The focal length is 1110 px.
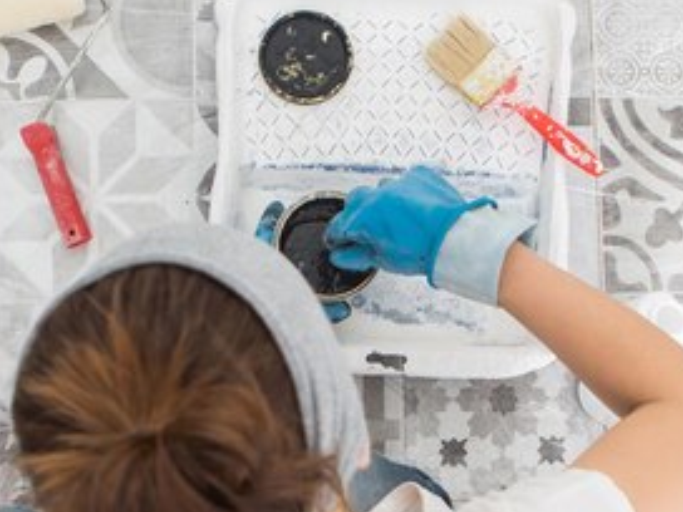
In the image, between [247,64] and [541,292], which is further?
[247,64]

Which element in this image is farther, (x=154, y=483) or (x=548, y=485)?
(x=548, y=485)

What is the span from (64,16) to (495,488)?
1.90 feet

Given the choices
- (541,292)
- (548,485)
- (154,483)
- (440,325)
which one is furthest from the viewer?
(440,325)

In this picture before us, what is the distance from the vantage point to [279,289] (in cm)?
49

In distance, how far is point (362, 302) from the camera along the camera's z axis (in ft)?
3.04

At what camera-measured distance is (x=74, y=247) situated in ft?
3.32

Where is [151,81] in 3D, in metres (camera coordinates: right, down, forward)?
(-0.17, -0.16, 1.03)

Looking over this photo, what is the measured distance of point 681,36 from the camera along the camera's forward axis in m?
1.06

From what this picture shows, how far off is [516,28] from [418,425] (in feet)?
1.18

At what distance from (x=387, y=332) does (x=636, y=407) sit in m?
0.29

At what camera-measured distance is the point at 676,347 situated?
2.24 feet

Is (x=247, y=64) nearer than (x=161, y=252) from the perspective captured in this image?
No

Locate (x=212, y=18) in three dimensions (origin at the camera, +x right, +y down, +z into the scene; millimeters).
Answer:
(-120, -218, 1040)

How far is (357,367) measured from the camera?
3.07 ft

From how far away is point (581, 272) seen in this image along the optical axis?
103 cm

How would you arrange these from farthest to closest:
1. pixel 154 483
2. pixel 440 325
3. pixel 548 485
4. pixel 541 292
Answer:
pixel 440 325
pixel 541 292
pixel 548 485
pixel 154 483

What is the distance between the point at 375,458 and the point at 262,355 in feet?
1.52

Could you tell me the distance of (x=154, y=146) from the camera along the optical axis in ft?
3.35

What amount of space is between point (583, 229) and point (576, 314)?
13.9 inches

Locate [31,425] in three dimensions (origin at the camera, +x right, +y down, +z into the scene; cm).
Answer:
(-14, 8, 49)

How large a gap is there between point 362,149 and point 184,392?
20.7 inches

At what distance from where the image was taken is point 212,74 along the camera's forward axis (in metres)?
1.03
